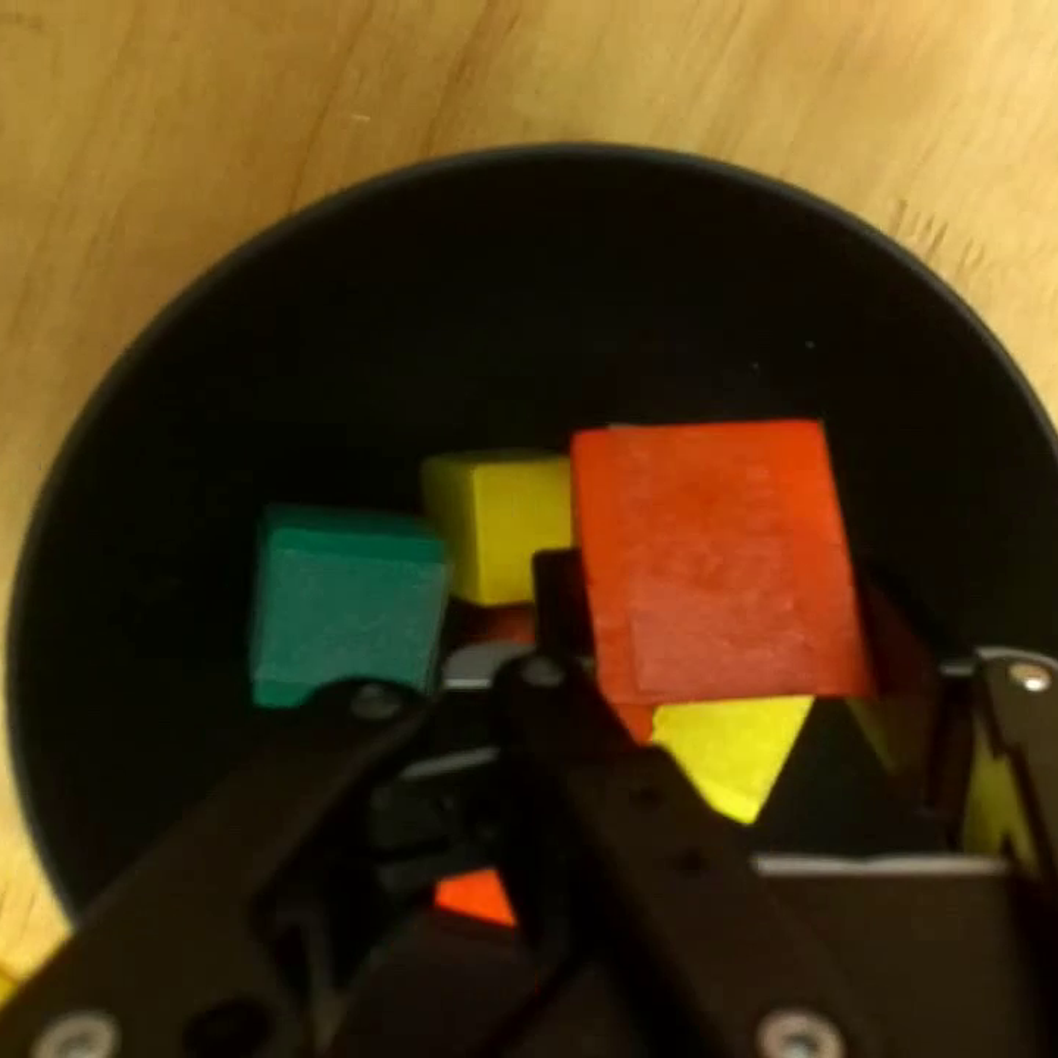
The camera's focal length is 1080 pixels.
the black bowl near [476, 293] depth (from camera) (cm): 19.6
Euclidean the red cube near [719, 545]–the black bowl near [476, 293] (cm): 7.2
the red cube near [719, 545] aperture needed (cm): 3.9
